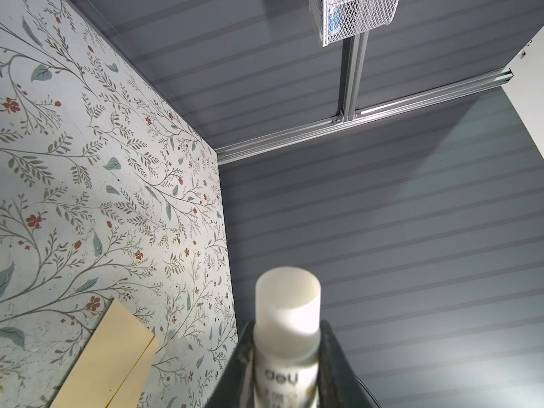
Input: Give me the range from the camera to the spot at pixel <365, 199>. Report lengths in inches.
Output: approx. 26.6 in
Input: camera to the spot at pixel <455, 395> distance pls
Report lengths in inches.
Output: approx. 20.3 in
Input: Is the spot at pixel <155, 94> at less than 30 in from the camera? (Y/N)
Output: Y
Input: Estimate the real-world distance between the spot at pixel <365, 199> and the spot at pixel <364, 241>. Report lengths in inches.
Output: approx. 4.7 in
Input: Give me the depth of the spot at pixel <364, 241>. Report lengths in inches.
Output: approx. 25.5 in
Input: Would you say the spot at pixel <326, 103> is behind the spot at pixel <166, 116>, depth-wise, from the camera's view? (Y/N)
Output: Y
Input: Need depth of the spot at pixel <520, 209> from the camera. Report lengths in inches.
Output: approx. 22.5 in
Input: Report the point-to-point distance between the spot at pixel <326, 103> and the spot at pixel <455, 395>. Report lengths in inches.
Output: approx. 30.4 in
